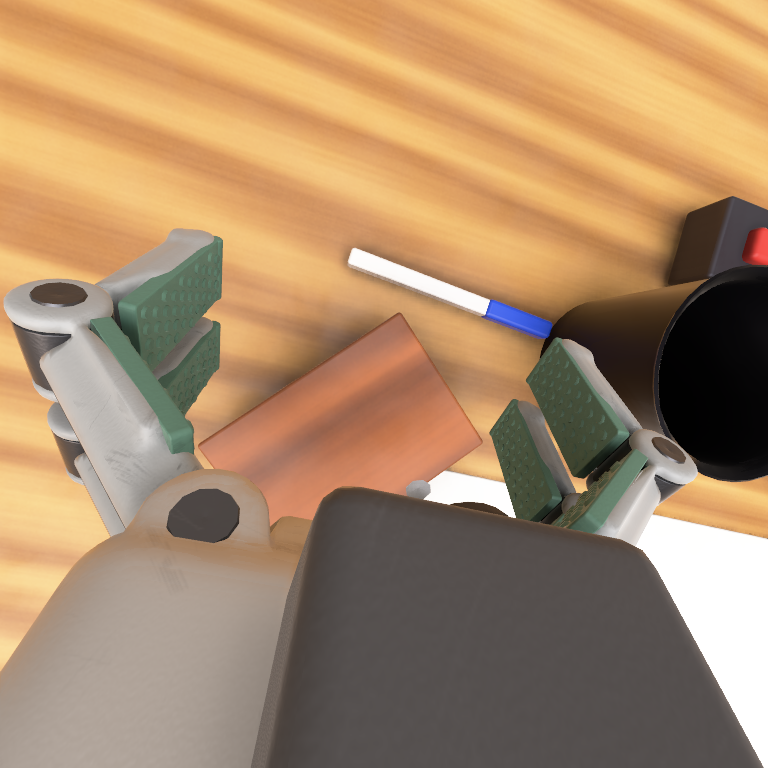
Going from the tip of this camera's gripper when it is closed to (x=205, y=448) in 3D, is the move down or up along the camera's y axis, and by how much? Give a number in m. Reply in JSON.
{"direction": "down", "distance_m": 0.045}

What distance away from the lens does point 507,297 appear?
26.3 cm

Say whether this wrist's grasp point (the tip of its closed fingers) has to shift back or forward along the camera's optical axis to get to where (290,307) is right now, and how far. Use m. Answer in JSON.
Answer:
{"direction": "forward", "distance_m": 0.105}

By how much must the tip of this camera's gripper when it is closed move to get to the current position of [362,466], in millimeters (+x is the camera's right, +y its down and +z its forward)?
(-10, 57, 69)

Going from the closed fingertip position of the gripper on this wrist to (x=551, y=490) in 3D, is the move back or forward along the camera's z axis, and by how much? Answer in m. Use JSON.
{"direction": "back", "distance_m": 0.021}

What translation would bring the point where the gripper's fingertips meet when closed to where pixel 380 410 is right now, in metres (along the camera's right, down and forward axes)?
(0.000, 0.026, 0.069)

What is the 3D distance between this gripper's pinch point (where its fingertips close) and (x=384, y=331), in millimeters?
69

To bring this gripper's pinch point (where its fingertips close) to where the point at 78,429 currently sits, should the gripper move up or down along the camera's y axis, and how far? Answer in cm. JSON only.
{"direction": "down", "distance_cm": 1.9}

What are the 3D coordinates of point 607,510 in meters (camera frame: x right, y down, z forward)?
(0.043, 0.024, 0.071)

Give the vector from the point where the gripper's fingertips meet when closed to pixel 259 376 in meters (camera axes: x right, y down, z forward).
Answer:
(-0.080, 0.007, 0.106)

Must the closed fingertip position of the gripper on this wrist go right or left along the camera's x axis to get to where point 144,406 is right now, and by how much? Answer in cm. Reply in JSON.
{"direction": "left", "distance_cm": 3.6}

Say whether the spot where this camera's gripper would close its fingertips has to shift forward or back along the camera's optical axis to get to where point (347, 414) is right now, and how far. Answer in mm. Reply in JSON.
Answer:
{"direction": "forward", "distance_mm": 67}

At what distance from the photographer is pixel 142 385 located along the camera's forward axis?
0.200 ft

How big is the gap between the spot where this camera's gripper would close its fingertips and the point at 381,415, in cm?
7.5

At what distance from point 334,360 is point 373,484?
0.07 metres

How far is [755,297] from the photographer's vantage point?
0.20 meters

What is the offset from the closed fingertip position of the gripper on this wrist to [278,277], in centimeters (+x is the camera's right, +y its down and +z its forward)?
(-6.6, -5.7, 10.2)

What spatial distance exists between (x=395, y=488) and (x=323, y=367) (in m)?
0.08

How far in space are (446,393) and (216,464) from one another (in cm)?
12.9

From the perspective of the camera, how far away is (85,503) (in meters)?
0.23
